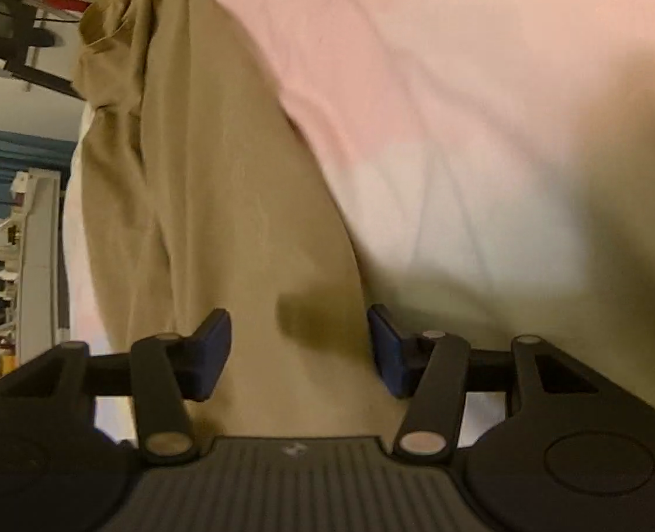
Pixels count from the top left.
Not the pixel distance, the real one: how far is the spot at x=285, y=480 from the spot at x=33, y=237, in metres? 1.797 metres
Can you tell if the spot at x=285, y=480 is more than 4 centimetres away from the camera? Yes
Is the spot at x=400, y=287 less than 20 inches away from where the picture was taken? Yes
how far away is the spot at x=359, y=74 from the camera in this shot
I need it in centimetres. 17.1 centimetres
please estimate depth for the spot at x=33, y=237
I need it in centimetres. 143.0 centimetres
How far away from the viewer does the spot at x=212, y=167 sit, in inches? 9.2 inches
